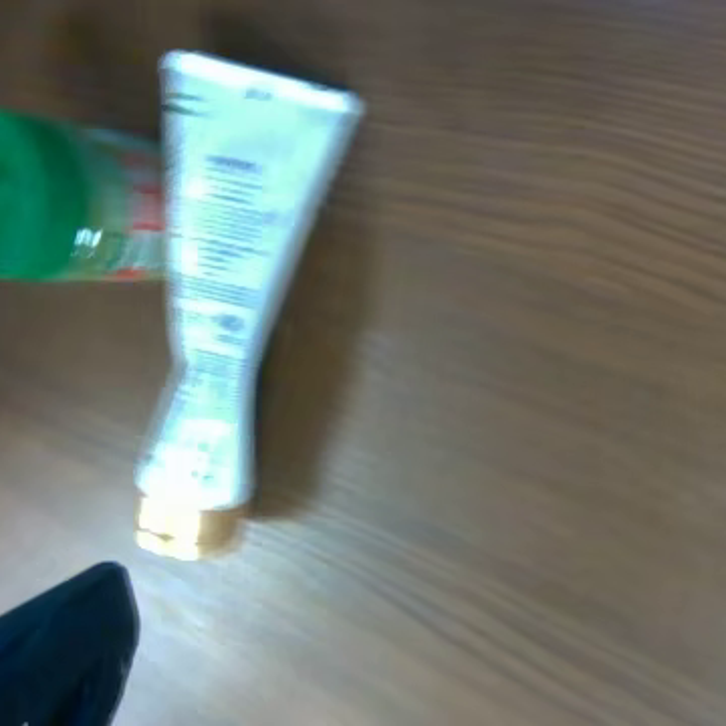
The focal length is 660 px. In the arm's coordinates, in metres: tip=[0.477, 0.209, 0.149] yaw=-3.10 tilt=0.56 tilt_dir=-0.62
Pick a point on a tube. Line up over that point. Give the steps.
Tube: at (261, 128)
Spot straight below the gripper: (645, 424)
Gap right in the image ≈ -0.153 m
Gap up in the image ≈ 0.113 m
Image right, in the arm's axes = (cos(yaw), sin(yaw)) = (cos(-3.10), sin(-3.10)) = (-0.999, -0.042)
Image up, in the arm's axes = (-sin(yaw), cos(yaw)) = (0.042, -0.999)
Move = gap right · image right + gap up · image up = -0.153 · (-0.999, -0.042) + 0.113 · (0.042, -0.999) = (0.158, -0.106) m
New position = tip + move = (0.477, 0.209) + (0.158, -0.106) = (0.635, 0.103) m
Distance to move = √(0.158² + (-0.106)²) = 0.190 m
Lined up before moving (within 0.02 m)? 0.190 ≥ 0.02, so no
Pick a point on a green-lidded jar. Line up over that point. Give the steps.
Green-lidded jar: at (49, 182)
Spot straight below the gripper: (645, 424)
Gap right in the image ≈ -0.214 m
Gap up in the image ≈ 0.088 m
Image right, in the arm's axes = (cos(yaw), sin(yaw)) = (cos(-3.10), sin(-3.10)) = (-0.999, -0.042)
Image up, in the arm's axes = (-sin(yaw), cos(yaw)) = (0.042, -0.999)
Move = gap right · image right + gap up · image up = -0.214 · (-0.999, -0.042) + 0.088 · (0.042, -0.999) = (0.217, -0.079) m
New position = tip + move = (0.477, 0.209) + (0.217, -0.079) = (0.694, 0.130) m
Distance to move = √(0.217² + (-0.079)²) = 0.231 m
Lined up before moving (within 0.02 m)? 0.231 ≥ 0.02, so no
